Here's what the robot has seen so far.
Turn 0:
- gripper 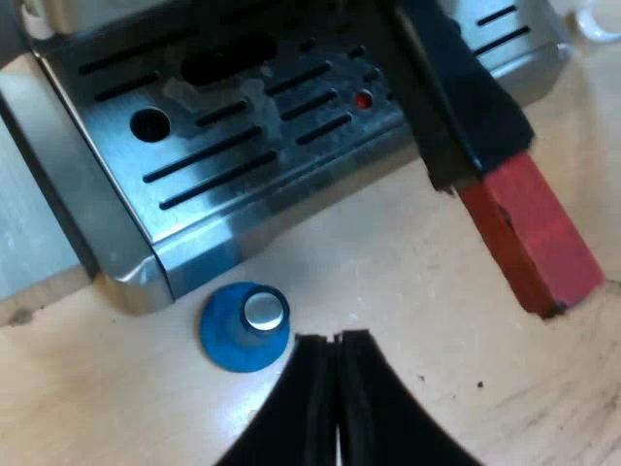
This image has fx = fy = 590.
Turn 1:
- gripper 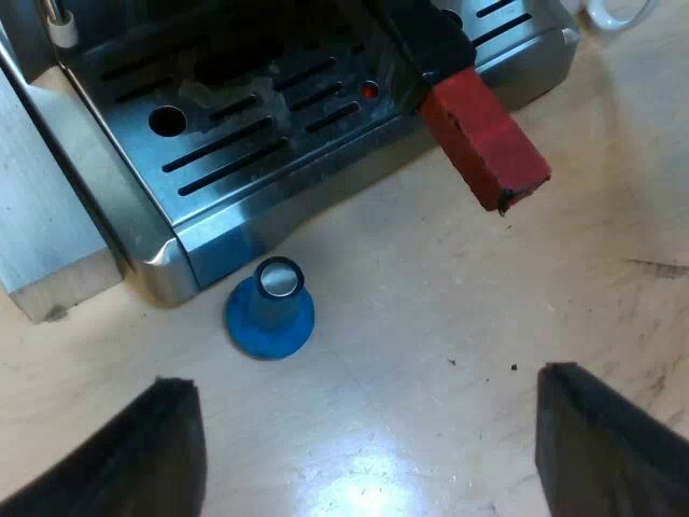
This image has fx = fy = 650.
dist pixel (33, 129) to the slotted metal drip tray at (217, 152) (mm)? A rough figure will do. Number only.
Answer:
93
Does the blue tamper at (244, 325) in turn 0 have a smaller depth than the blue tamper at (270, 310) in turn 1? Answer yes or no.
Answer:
Yes.
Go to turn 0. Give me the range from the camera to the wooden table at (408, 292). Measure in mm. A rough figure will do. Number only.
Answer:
369
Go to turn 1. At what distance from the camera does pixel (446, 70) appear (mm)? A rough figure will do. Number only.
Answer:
219
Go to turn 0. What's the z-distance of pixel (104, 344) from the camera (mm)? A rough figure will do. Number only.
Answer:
316
